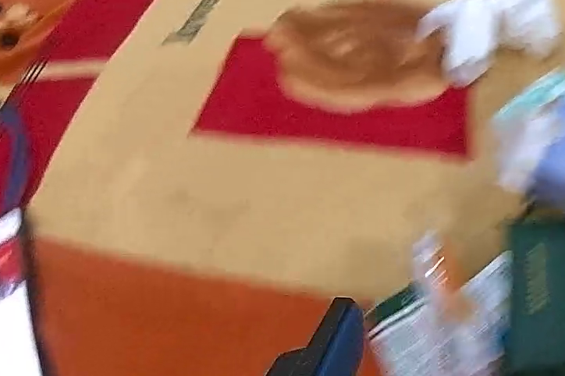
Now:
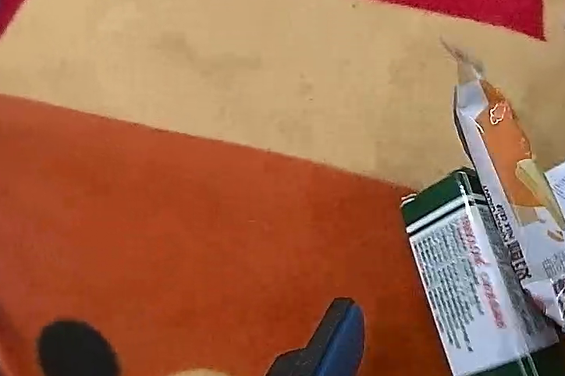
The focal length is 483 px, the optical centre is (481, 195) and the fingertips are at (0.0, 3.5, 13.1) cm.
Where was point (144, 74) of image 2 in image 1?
[160, 221]
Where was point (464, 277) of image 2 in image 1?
[415, 363]
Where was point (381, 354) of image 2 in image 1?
out of view
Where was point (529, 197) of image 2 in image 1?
[461, 309]
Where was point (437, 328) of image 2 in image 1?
out of view
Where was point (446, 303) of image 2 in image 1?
out of view
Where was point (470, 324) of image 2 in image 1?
out of view
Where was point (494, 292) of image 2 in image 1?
[433, 374]
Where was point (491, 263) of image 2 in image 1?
[435, 352]
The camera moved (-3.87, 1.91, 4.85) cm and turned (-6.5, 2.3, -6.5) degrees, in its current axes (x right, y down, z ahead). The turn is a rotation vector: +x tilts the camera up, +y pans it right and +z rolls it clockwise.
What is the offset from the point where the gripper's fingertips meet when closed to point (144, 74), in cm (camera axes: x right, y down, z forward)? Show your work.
Match in image 1: (160, 221)
Lens distortion: too large to triangulate
Depth by eye ≈ 14.8 cm
Right of the camera ≈ -13.0 cm
Down from the camera ≈ -4.7 cm
Offset = (right, down, depth) - fingertips = (-13.0, -4.7, 14.8) - (0.0, 3.5, 13.1) = (-13.0, -8.2, 1.7) cm
Between the fingers? no
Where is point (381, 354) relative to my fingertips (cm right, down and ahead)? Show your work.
Match in image 1: out of view, so can't triangulate
Depth by eye ≈ 13.1 cm
Right of the camera ≈ -2.9 cm
Down from the camera ≈ 4.6 cm
Offset = (right, down, depth) - fingertips = (-2.9, 4.6, 13.1) - (0.0, 3.5, 13.1) = (-2.9, 1.1, 0.0) cm
Between the fingers? maybe
